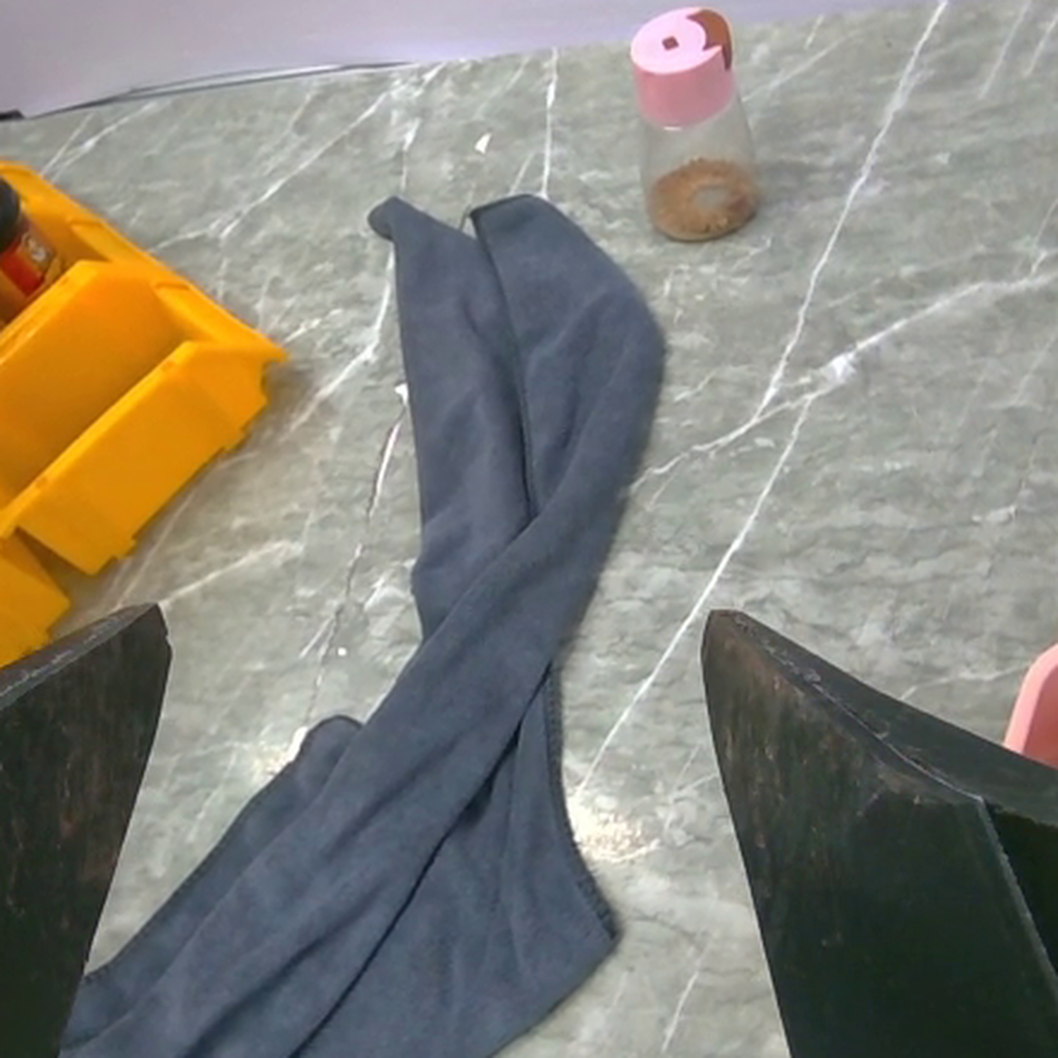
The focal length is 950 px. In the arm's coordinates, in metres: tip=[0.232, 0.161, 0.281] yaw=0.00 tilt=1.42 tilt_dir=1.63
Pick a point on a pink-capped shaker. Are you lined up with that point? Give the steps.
Pink-capped shaker: pixel (696, 142)
Spot straight below the gripper: (687, 893)
Error right in the picture: about 0.052 m
Error up in the picture: about 0.344 m
Picture right, in the arm's axes = (cos(yaw), sin(yaw)) = (cos(0.00), sin(0.00)) = (1.000, 0.000)
Picture up, in the arm's axes = (-sin(yaw), cos(yaw)) = (0.000, 1.000)
Move = error right * picture right + error up * picture up = 0.052 * (1.000, 0.000) + 0.344 * (0.000, 1.000) = (0.052, 0.344) m
Target = tip + move = (0.232, 0.161) + (0.052, 0.344) = (0.284, 0.505) m
Distance to move = sqrt(0.052^2 + 0.344^2) = 0.348 m
Lined up (within 0.02 m)? 0.348 >= 0.02, so no
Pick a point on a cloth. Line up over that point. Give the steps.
Cloth: pixel (399, 905)
Spot straight below the gripper: (687, 893)
Error right in the picture: about -0.117 m
Error up in the picture: about -0.002 m
Picture right, in the arm's axes = (cos(yaw), sin(yaw)) = (cos(0.00), sin(0.00)) = (1.000, 0.000)
Picture up, in the arm's axes = (-sin(yaw), cos(yaw)) = (0.000, 1.000)
Move = error right * picture right + error up * picture up = -0.117 * (1.000, 0.000) + (-0.002) * (0.000, 1.000) = (-0.117, -0.002) m
Target = tip + move = (0.232, 0.161) + (-0.117, -0.002) = (0.115, 0.159) m
Distance to move = sqrt((-0.117)^2 + (-0.002)^2) = 0.117 m
Already lined up (within 0.02 m)? 0.117 >= 0.02, so no
